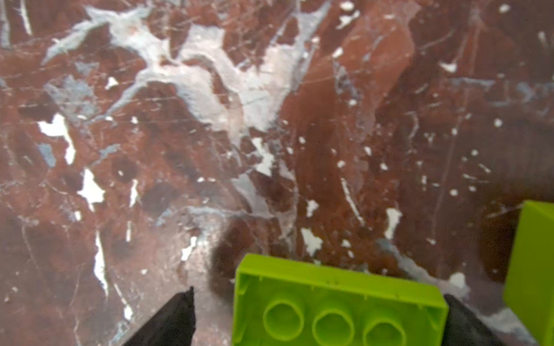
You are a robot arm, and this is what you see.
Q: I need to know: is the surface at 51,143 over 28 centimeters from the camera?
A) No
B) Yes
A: A
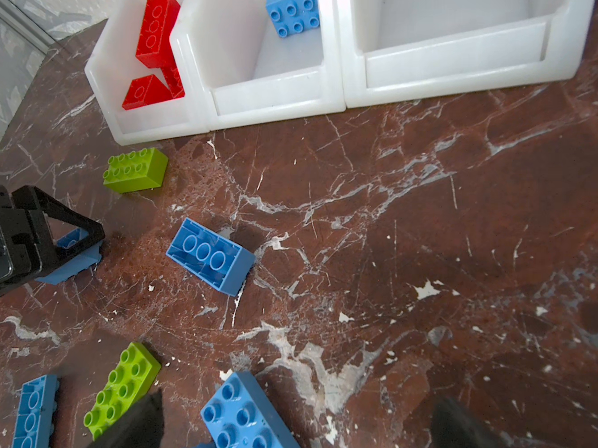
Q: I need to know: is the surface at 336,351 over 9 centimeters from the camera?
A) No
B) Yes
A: B
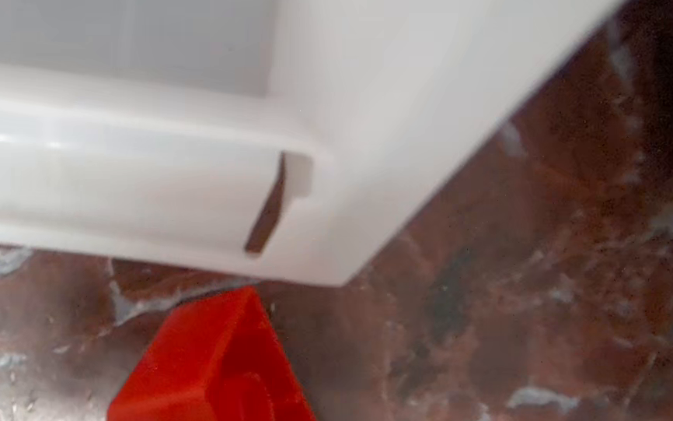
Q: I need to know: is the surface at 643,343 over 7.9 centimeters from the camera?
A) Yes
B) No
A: A
